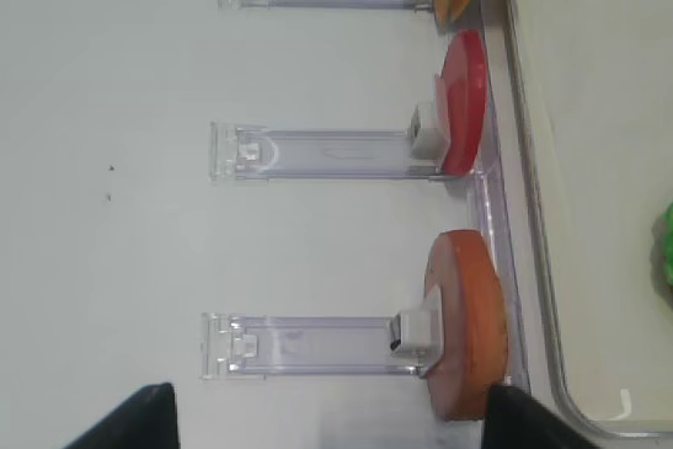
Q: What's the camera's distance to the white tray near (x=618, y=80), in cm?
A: 41.9
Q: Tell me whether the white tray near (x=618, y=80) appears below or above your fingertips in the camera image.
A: above
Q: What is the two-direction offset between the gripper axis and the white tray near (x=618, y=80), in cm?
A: right by 20.4 and up by 3.7
